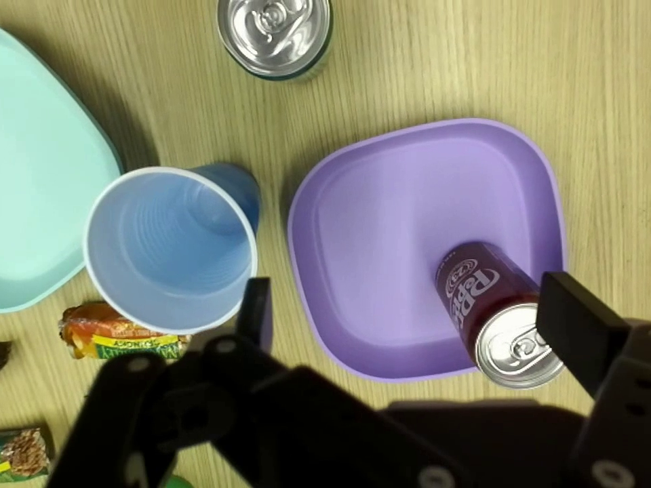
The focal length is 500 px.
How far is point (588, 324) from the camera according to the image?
0.440 ft

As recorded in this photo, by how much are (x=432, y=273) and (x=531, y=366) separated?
0.400 ft

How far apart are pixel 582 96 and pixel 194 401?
1.084ft

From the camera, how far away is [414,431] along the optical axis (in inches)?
3.45

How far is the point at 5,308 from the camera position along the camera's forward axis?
36.6cm

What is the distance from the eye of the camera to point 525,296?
273mm

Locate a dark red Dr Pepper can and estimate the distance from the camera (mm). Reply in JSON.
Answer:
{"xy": [470, 292], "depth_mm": 304}

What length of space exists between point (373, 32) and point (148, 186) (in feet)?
0.580

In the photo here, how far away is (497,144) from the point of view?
1.123 feet

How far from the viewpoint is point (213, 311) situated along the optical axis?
0.275 meters

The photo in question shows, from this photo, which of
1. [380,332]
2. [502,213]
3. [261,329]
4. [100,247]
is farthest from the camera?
[380,332]

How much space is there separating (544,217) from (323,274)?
0.532ft

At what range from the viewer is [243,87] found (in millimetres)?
341

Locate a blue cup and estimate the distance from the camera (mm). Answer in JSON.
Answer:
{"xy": [172, 251], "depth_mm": 323}

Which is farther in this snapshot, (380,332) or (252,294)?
(380,332)

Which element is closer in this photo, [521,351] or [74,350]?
[521,351]

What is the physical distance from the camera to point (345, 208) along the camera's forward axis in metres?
0.365

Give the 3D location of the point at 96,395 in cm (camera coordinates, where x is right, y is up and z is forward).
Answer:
(-4.6, -3.0, 9.8)

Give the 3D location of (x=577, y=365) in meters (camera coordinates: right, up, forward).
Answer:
(0.070, -0.034, 0.141)

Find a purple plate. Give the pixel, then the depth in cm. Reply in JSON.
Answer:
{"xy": [376, 204], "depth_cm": 36.4}
